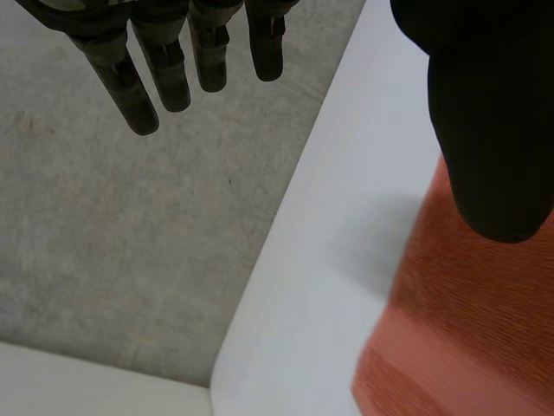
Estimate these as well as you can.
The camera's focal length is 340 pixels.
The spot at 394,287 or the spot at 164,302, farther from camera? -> the spot at 164,302
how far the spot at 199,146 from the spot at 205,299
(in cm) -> 26.5 cm
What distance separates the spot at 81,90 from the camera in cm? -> 50.8 cm
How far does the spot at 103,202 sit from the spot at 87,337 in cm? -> 22.4 cm
